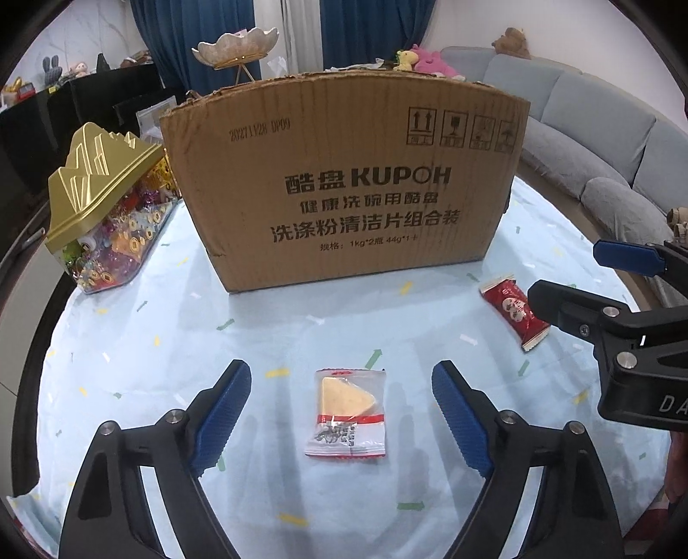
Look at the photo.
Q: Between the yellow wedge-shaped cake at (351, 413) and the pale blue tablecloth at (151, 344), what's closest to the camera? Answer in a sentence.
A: In the comparison between the yellow wedge-shaped cake at (351, 413) and the pale blue tablecloth at (151, 344), the closer to the camera is the yellow wedge-shaped cake.
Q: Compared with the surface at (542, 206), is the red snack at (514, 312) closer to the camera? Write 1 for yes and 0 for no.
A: 1
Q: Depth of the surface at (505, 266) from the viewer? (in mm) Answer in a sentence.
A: The camera sees the surface at (505, 266) at a depth of 215 mm.
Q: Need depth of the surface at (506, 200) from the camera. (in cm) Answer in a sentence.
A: The estimated depth of the surface at (506, 200) from the camera is 16.8 cm.
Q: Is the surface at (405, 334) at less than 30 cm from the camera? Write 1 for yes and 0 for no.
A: 1
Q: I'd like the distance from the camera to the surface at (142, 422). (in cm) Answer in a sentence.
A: The z-distance from the camera to the surface at (142, 422) is 13.5 cm.
